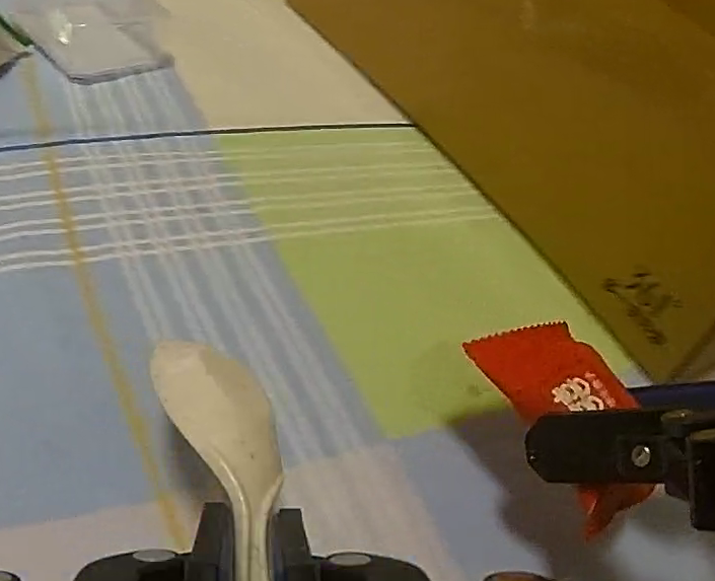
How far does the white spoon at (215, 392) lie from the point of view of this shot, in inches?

Approximately 6.8 inches.

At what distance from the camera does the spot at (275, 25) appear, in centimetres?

Approximately 43.1 centimetres.

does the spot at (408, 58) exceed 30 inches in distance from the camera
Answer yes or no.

No.

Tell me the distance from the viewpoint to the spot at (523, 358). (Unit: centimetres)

Approximately 21.8 centimetres.

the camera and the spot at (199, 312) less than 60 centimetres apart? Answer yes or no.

Yes.

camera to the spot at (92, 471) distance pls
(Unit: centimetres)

Approximately 19.9 centimetres.

